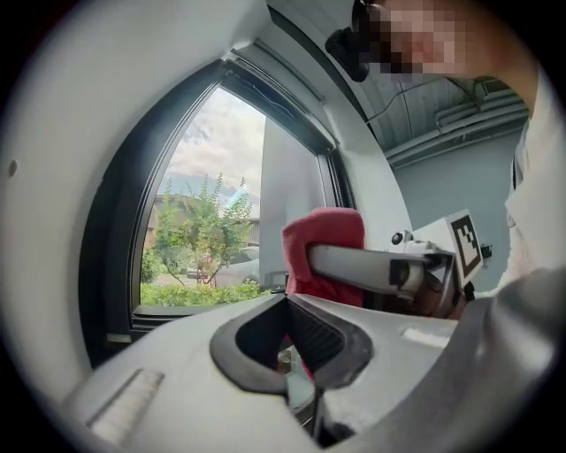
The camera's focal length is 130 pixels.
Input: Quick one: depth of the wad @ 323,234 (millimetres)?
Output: Close to 105 mm.
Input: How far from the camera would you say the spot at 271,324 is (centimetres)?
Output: Its depth is about 8.2 cm.
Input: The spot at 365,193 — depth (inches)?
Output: About 24.0 in from the camera.
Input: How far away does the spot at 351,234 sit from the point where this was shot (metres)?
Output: The depth is 0.108 m.
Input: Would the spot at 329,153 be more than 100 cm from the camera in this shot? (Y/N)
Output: N
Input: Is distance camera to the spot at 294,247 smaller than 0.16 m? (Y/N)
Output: Y
